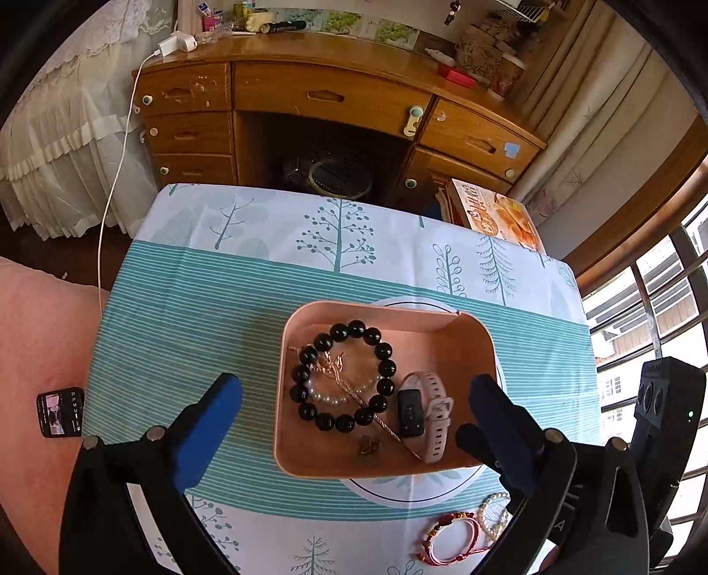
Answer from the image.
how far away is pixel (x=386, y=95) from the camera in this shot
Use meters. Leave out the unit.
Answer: 0.505
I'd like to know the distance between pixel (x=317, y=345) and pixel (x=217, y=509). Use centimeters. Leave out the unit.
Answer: 17.0
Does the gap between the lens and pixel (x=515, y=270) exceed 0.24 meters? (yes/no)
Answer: Yes.
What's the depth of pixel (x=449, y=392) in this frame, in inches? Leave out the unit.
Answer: 9.3
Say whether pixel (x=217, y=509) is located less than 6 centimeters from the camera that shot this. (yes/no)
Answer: No.
